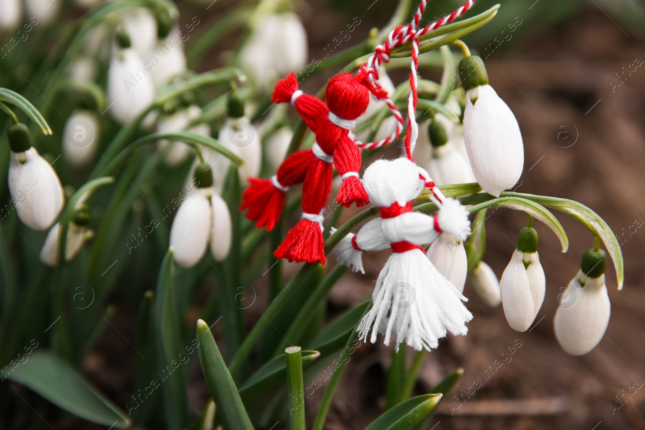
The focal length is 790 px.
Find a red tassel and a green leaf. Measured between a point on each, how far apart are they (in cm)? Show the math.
Red tassel: pixel (263, 202), depth: about 18.2 cm
Green leaf: pixel (588, 222), depth: about 16.3 cm
Gap in the image plane: about 6.9 cm
Depth gap = 18.2 - 16.3 = 1.9 cm
Straight-line distance = sqrt(gap in the image plane^2 + depth gap^2) = sqrt(6.9^2 + 1.9^2) = 7.2 cm
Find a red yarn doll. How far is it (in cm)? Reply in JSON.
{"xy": [315, 163], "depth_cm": 17.0}
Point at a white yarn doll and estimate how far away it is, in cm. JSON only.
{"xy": [408, 264], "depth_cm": 15.3}
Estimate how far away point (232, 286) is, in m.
0.21
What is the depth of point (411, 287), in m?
0.15
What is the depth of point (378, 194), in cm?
15.3
